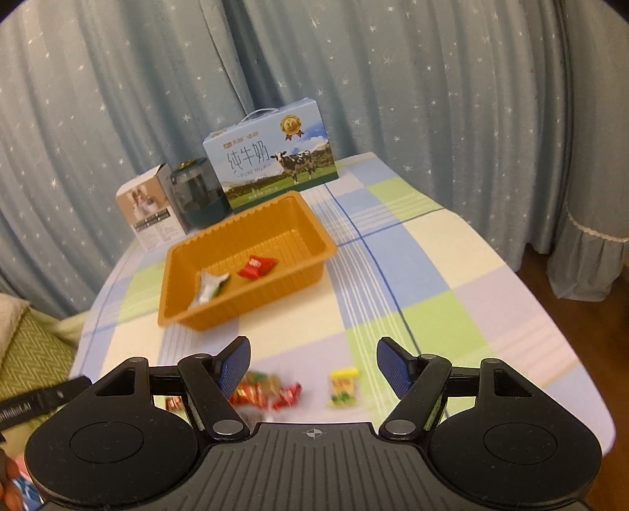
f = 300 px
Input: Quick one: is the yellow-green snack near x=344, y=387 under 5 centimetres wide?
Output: Yes.
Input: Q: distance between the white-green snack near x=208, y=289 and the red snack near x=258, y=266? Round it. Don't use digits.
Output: Nine centimetres.
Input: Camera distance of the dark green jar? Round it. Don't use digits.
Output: Sixty-five centimetres.
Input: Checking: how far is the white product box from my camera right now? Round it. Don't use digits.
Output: Sixty-five centimetres.
